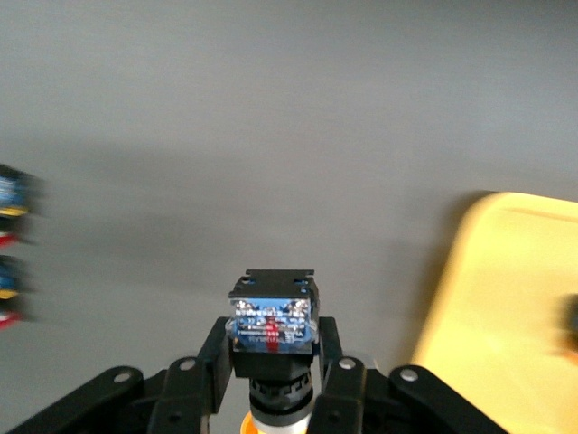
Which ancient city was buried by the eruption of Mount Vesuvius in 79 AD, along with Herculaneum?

Pompeii

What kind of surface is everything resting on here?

A plain grey surface

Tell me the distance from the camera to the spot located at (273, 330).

Around 13.1 cm

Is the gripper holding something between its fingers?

Yes, it is holding a small part with a blue and black top.

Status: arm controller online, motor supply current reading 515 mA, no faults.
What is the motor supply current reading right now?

The motor supply current reading is 515 mA.

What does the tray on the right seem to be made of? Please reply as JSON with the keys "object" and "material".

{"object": "tray", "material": "plastic"}

